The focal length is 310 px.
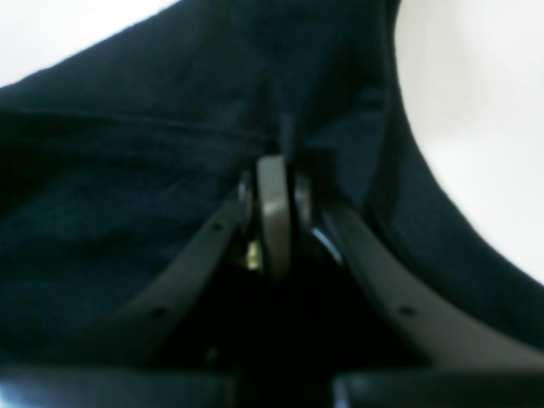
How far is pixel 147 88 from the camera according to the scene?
0.139 m

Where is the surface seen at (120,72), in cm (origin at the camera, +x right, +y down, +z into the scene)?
(-6.7, -5.8, 14.0)

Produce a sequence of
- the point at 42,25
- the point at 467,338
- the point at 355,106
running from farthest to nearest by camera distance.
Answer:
1. the point at 42,25
2. the point at 355,106
3. the point at 467,338

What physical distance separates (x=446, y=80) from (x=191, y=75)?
11.6 centimetres

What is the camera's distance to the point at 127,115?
14.0 cm

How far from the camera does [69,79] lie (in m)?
0.143

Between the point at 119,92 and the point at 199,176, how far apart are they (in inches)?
2.05

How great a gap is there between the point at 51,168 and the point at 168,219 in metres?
0.060

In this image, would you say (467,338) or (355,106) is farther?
(355,106)

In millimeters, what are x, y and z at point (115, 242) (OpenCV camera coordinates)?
(-69, 17, 141)

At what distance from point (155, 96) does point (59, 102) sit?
4.5cm

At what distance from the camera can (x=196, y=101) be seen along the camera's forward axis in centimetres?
13.6

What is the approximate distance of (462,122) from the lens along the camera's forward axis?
0.137 m

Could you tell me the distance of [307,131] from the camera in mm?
123

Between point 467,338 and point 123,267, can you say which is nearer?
point 467,338

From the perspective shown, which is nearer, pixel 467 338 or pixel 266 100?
pixel 467 338

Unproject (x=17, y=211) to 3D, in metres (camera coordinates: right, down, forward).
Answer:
(-0.118, 0.004, 0.148)

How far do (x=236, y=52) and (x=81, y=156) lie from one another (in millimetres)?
83

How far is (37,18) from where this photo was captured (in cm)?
17.9

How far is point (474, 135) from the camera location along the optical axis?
13.6 centimetres

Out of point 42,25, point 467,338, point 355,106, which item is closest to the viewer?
point 467,338

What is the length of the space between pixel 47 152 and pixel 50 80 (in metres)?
0.032

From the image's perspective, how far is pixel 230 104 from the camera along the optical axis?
0.439 ft
